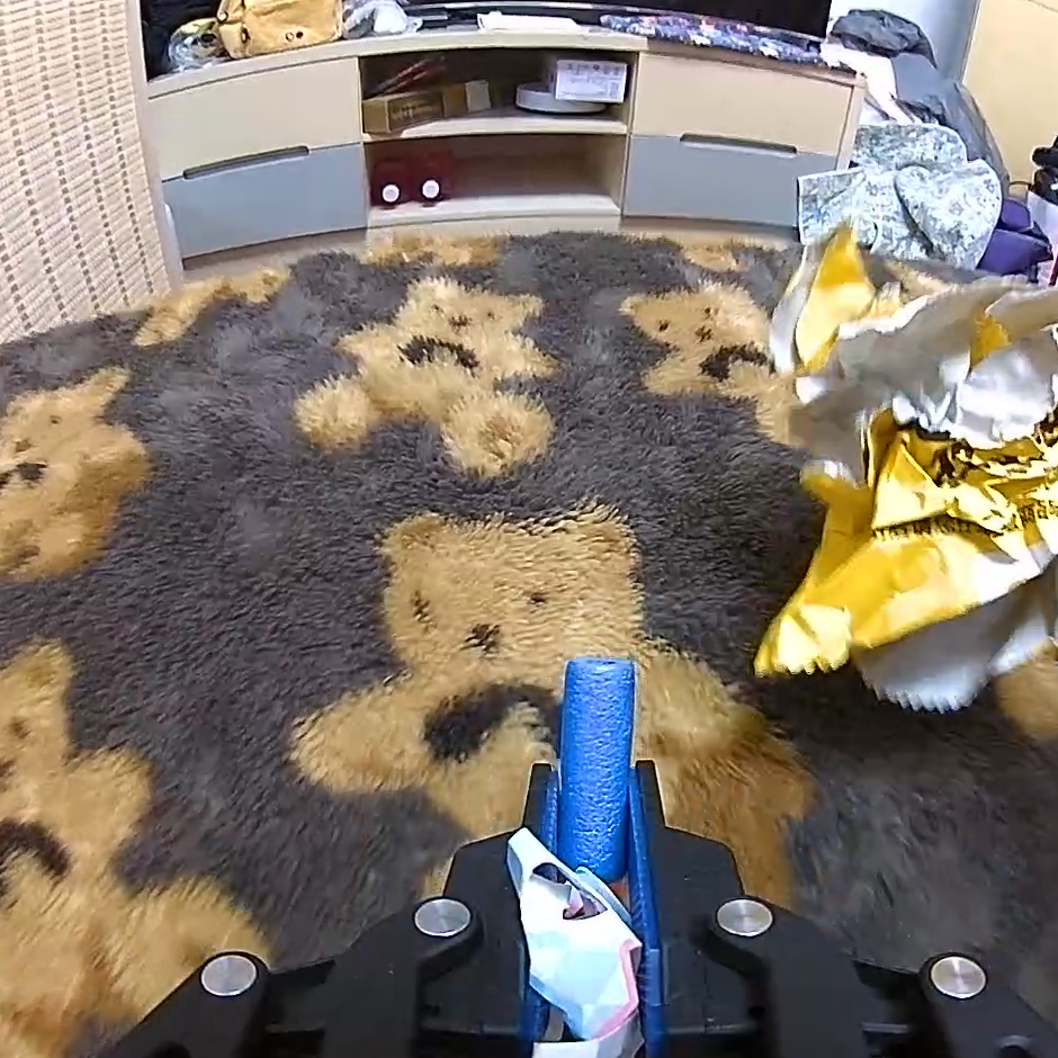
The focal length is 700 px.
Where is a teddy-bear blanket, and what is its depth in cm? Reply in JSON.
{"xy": [168, 584], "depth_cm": 17.1}
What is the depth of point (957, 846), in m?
0.140
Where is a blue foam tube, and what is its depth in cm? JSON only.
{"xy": [598, 753], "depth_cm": 10.9}
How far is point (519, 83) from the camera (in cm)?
111.3
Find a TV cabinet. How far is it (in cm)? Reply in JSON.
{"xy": [505, 145], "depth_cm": 117.1}
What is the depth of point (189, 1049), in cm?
5.1
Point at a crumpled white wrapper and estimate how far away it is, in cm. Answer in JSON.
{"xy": [579, 956], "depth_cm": 7.4}
